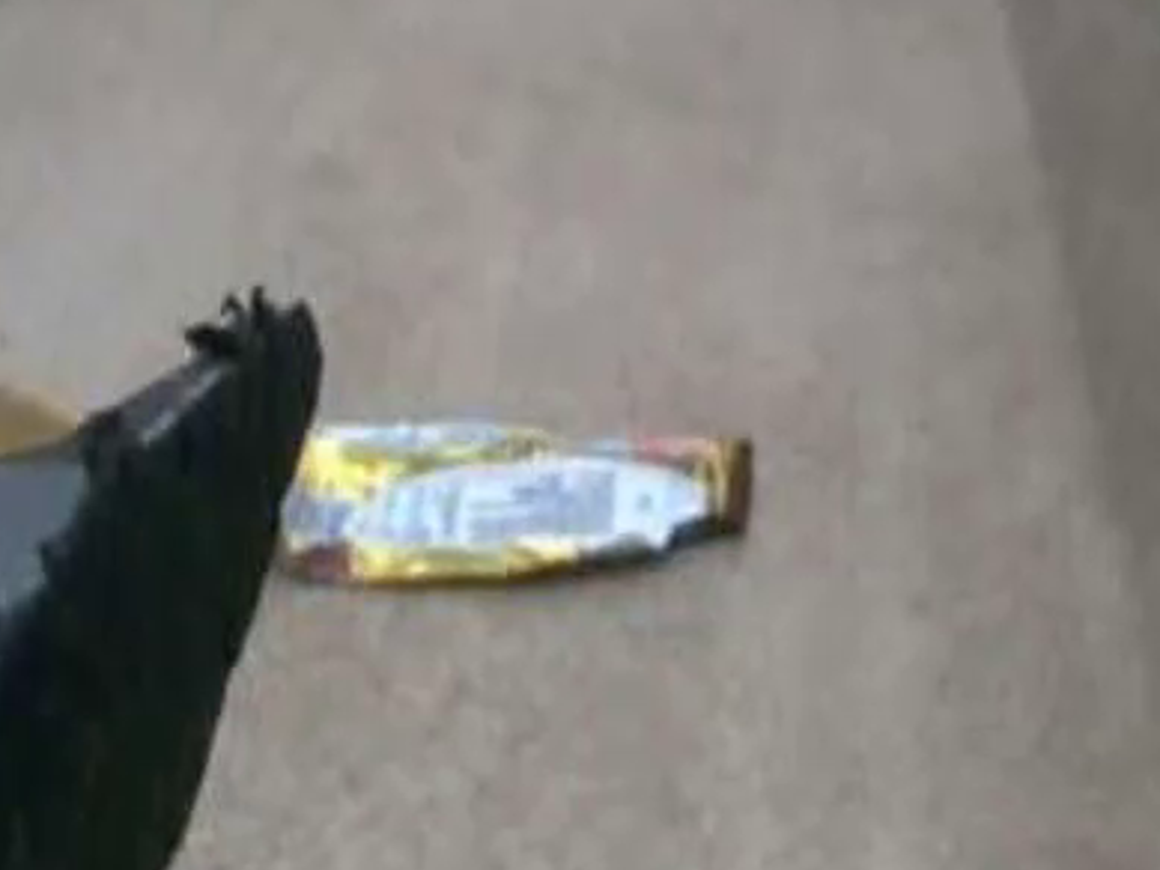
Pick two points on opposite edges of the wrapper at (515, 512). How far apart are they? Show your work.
Real size: about 5.8 cm
Edges: (515, 427), (515, 582)
Size in pixels = 582 - 427 = 155 px
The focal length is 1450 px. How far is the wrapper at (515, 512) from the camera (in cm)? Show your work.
Depth = focal length * real size / size in pixels = 1450 * 5.8 / 155 = 54.3 cm
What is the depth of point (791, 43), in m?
0.85
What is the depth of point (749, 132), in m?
0.78
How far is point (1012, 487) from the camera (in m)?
0.58
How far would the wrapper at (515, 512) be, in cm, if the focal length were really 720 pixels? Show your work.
Depth = focal length * real size / size in pixels = 720 * 5.8 / 155 = 26.9 cm
